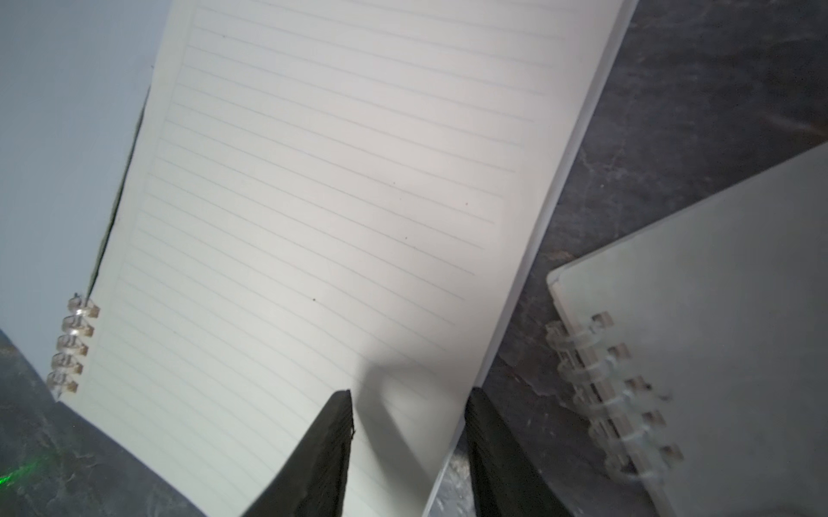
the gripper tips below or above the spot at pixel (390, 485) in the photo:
Above
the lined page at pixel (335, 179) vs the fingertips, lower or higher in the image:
Higher
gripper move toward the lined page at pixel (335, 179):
Left by 3 cm; up by 6 cm; forward by 5 cm
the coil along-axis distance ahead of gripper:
5 cm
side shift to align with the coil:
Left by 18 cm
